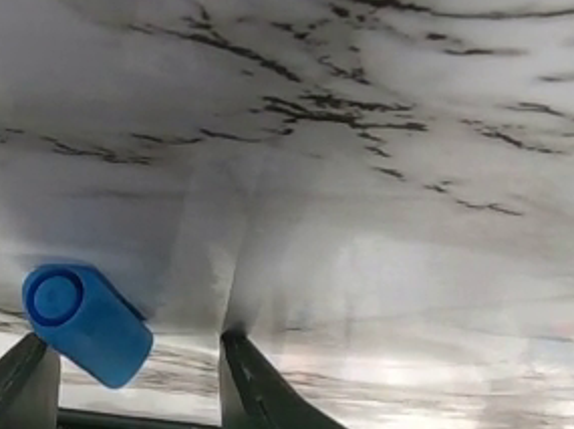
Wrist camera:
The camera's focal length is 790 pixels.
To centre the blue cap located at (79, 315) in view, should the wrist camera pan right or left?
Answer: Left
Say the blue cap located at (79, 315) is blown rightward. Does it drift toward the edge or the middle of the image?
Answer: The middle
